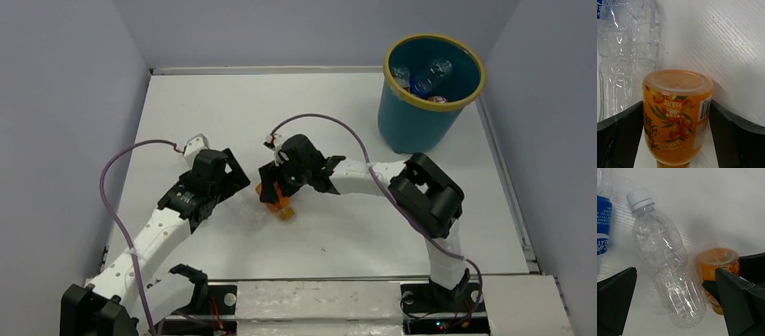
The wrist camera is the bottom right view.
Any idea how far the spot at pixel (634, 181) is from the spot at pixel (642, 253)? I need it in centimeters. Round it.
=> 11
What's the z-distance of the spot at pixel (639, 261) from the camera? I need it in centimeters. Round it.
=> 23
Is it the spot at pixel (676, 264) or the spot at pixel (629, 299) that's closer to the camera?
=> spot at pixel (629, 299)
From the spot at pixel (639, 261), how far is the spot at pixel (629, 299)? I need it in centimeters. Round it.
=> 10
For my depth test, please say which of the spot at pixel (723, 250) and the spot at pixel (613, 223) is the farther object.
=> spot at pixel (723, 250)
